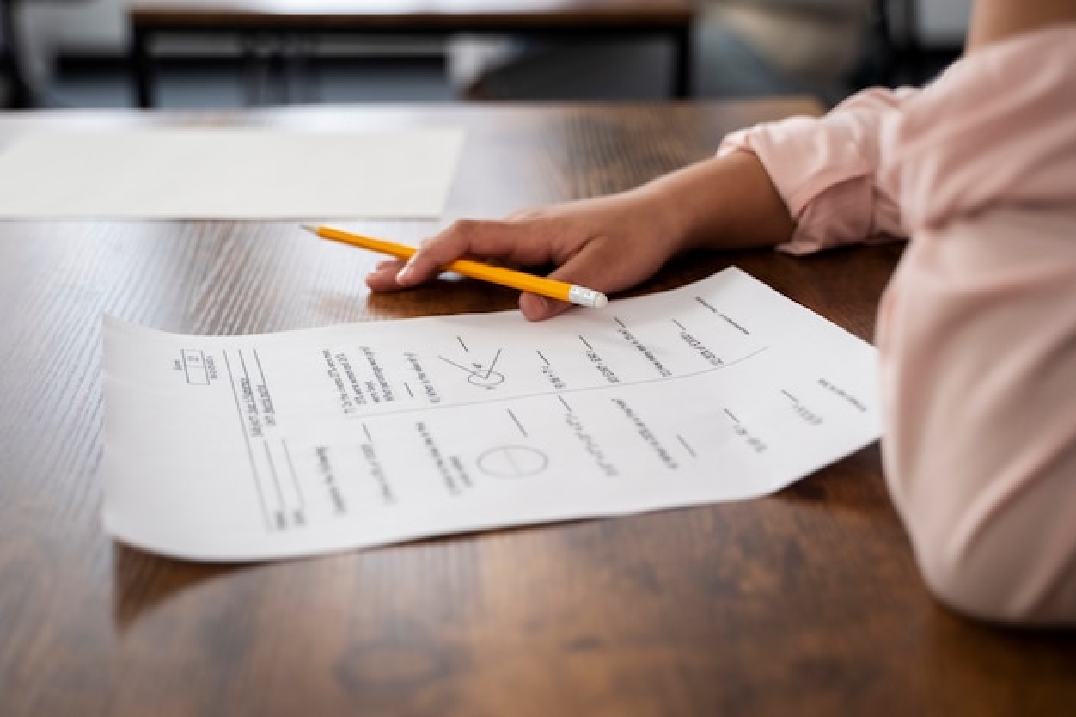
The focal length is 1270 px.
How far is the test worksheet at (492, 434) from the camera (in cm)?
56.4
